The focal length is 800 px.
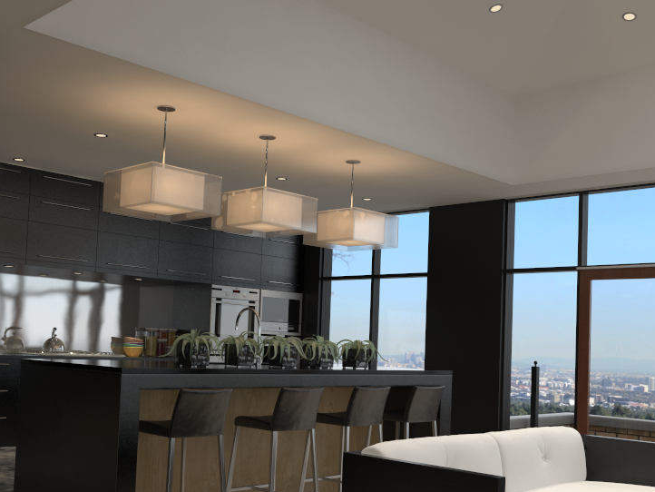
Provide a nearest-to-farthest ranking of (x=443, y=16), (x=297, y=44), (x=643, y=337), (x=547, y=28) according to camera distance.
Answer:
(x=297, y=44), (x=443, y=16), (x=547, y=28), (x=643, y=337)

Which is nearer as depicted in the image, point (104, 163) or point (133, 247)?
point (104, 163)

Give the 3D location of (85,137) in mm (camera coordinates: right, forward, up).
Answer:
(-1840, 6085, 824)

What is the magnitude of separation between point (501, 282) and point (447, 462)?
13.8 feet

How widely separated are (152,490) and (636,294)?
442cm

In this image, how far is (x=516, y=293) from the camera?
25.8ft

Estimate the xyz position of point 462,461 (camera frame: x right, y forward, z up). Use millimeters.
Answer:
(667, 3937, -1067)

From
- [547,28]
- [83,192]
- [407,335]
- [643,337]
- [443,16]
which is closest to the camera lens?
[443,16]

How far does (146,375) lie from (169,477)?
0.58 meters

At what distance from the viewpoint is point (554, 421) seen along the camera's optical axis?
743 cm

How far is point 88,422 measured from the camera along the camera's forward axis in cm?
440

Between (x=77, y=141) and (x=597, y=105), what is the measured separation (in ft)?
14.0

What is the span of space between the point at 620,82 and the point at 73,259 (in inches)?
198

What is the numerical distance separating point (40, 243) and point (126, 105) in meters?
2.55

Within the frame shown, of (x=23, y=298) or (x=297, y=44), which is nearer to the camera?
(x=297, y=44)

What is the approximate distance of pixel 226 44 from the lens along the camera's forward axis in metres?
4.93

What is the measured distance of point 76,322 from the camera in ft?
26.9

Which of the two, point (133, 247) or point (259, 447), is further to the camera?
point (133, 247)

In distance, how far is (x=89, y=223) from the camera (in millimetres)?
7607

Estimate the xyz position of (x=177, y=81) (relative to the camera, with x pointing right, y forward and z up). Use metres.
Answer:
(-0.88, 4.72, 0.96)

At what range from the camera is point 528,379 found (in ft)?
25.2

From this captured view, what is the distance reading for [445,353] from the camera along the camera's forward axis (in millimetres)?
8213

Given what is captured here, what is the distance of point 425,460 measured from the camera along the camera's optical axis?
372cm
